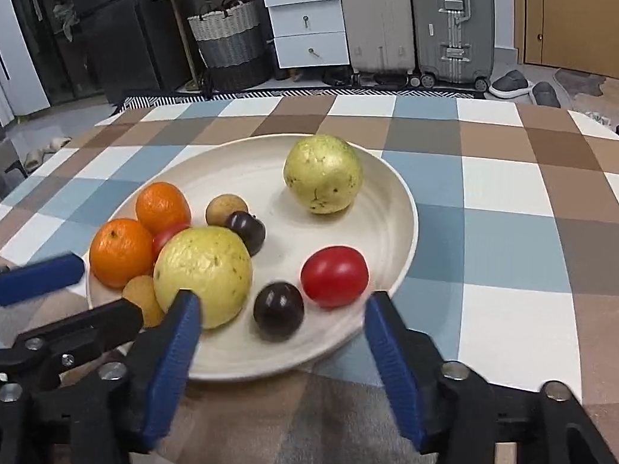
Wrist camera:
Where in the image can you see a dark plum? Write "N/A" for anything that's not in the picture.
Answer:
(x=278, y=310)
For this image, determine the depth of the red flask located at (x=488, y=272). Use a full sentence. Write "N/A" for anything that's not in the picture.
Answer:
N/A
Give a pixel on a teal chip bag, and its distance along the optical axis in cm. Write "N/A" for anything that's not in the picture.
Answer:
N/A
